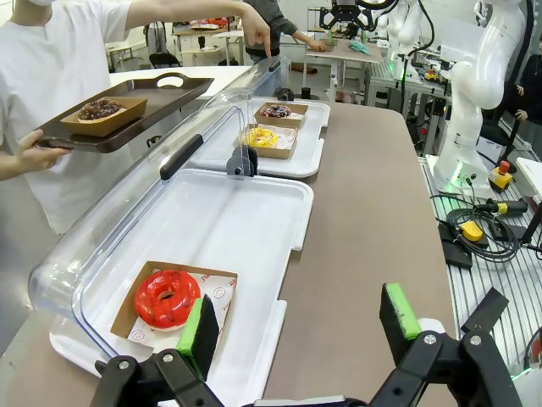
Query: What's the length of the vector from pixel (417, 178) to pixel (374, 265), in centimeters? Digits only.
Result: 31.5
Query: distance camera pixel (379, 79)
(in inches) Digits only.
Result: 81.9
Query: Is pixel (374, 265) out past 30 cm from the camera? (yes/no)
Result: yes
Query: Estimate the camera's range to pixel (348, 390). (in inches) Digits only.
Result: 12.3
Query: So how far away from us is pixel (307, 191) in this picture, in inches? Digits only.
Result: 23.0
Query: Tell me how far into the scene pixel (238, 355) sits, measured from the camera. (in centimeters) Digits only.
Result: 34.9
